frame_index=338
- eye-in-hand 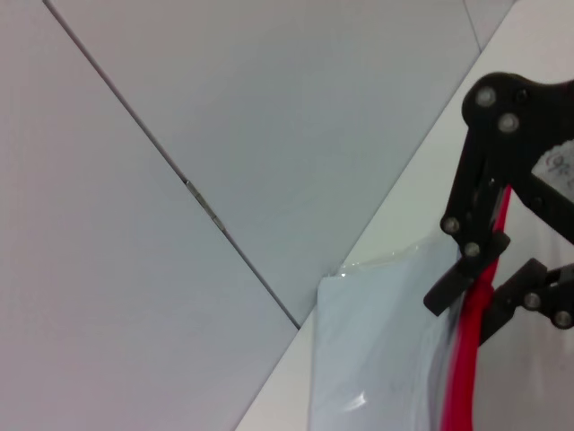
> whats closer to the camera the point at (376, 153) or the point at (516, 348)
The point at (516, 348).
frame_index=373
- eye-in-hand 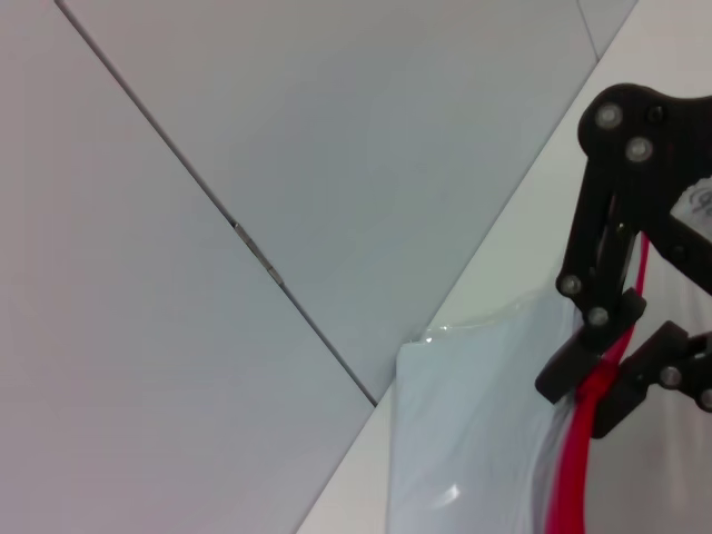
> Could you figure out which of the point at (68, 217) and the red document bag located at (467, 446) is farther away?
The red document bag located at (467, 446).
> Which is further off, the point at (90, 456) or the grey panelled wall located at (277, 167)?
The grey panelled wall located at (277, 167).
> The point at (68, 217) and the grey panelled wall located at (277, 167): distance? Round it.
0.13 meters.
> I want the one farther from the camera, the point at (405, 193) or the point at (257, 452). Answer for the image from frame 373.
The point at (405, 193).
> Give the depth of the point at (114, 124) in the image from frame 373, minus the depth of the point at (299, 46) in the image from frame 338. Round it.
-0.12 meters.
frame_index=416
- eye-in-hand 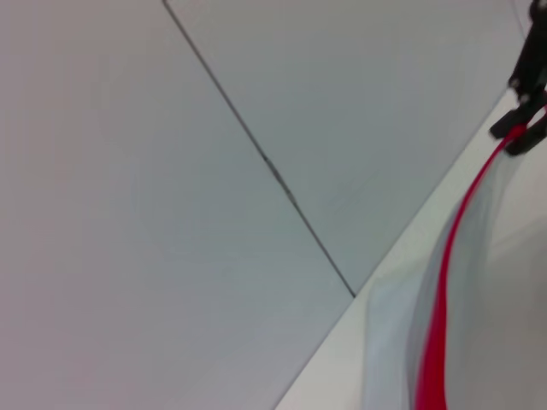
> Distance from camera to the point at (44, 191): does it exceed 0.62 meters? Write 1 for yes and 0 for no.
0
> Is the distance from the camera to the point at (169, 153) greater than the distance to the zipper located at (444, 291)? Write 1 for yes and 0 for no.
0
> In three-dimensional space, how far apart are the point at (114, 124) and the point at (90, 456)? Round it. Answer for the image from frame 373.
0.16 meters.
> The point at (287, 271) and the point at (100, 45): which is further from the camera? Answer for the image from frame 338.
The point at (287, 271).
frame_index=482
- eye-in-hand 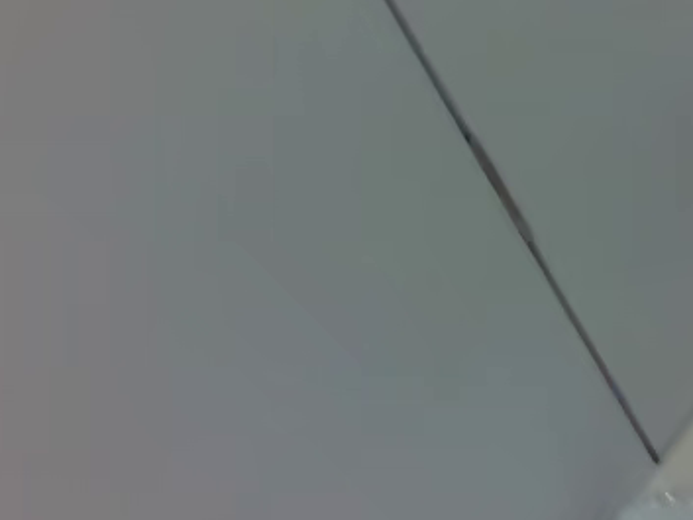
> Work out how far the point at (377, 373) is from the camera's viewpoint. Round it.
0.42 meters.
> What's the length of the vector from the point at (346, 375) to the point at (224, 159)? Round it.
0.09 meters.
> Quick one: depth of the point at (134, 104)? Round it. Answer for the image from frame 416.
0.36 meters.
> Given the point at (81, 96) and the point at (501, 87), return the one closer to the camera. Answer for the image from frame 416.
The point at (81, 96).
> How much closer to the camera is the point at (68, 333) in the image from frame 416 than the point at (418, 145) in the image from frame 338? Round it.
0.25 meters.
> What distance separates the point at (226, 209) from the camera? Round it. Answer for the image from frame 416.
0.41 meters.
